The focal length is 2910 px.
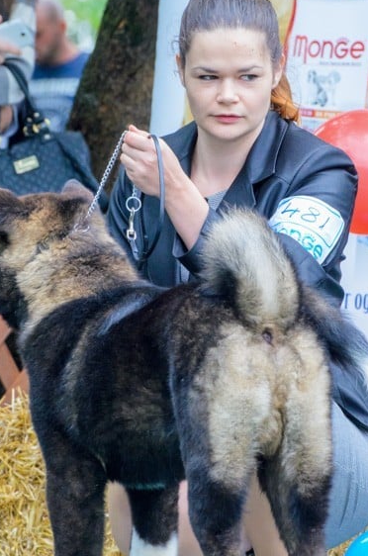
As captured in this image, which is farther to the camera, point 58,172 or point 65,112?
point 65,112

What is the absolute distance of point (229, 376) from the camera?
19.6 feet

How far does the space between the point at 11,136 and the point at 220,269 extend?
6.73 metres

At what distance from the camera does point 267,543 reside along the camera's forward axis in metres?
7.22

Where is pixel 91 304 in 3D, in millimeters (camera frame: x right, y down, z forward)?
(-218, 62, 6844)

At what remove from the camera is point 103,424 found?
6.49 m

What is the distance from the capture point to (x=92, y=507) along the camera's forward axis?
21.9ft

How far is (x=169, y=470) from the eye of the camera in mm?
6614

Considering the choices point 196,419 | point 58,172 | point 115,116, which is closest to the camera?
point 196,419

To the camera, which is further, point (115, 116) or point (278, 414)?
point (115, 116)

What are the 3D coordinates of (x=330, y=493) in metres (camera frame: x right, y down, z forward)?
(0.31, 0.46, 6.21)

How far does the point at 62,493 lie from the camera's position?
668 centimetres

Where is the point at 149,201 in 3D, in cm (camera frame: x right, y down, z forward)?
(-9, -20, 774)

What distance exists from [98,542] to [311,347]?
0.89m

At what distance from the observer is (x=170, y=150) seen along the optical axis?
22.8 feet

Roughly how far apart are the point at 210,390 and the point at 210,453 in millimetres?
131

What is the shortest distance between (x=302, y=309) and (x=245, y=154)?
4.51ft

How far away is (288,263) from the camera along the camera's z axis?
20.3 feet

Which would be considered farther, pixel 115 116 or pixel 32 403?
pixel 115 116

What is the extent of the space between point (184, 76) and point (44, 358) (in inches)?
36.0

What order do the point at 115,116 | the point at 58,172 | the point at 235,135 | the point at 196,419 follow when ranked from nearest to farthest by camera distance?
the point at 196,419
the point at 235,135
the point at 58,172
the point at 115,116

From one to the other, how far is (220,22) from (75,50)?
13050mm

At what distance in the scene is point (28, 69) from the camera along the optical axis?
12785mm
